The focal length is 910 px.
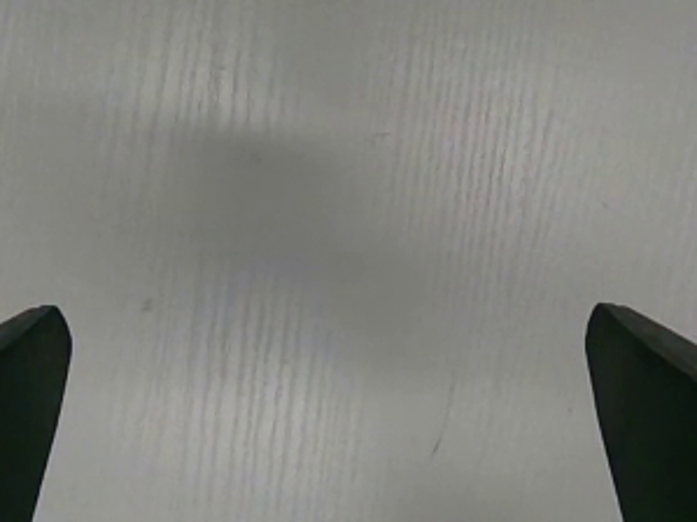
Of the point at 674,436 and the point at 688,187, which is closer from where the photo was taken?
the point at 674,436

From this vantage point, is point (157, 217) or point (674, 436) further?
point (157, 217)

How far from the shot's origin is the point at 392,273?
0.992 feet

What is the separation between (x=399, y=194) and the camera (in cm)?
29.9

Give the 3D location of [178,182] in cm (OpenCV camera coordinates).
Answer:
(-5.5, -2.6, 29.4)

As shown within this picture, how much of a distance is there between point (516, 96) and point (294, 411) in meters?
0.128

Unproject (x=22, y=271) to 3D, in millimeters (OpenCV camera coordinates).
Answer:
(-107, 3, 296)

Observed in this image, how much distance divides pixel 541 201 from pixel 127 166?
0.447ft

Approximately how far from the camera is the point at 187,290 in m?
0.300

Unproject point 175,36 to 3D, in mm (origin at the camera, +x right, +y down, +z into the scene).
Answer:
(-55, -72, 287)

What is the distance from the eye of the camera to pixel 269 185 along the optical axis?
0.296 m

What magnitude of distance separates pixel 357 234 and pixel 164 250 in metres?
0.064

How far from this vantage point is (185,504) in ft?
1.023

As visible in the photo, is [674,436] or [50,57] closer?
[674,436]

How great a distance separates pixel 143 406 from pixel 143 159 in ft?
0.271

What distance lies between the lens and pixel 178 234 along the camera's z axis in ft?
0.974

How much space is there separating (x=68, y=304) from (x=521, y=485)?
0.541 feet

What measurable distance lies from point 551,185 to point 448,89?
4.6cm

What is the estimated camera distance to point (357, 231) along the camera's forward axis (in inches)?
11.80

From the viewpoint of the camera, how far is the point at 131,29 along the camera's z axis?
28.6 centimetres

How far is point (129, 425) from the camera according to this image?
1.004 feet
